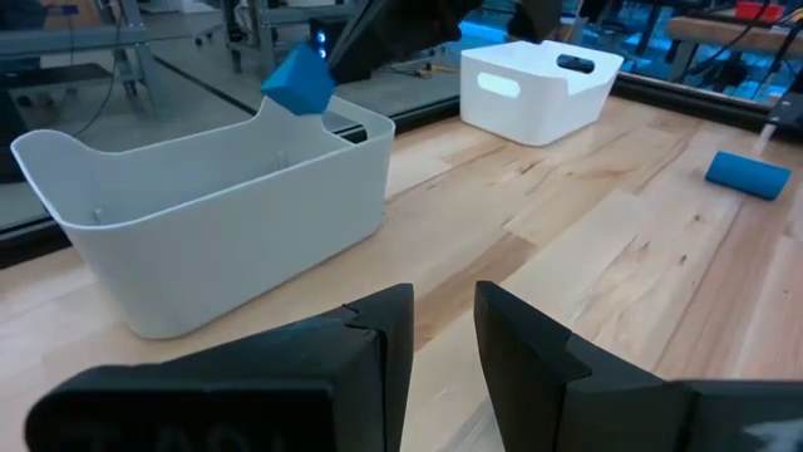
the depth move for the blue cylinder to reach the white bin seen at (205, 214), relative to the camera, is closer
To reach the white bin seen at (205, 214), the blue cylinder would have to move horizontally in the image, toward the left.
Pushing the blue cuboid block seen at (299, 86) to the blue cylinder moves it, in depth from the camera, farther
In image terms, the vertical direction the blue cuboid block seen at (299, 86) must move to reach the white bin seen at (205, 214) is down.
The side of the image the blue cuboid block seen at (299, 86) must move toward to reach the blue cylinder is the right.
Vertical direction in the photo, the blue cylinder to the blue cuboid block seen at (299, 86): up.
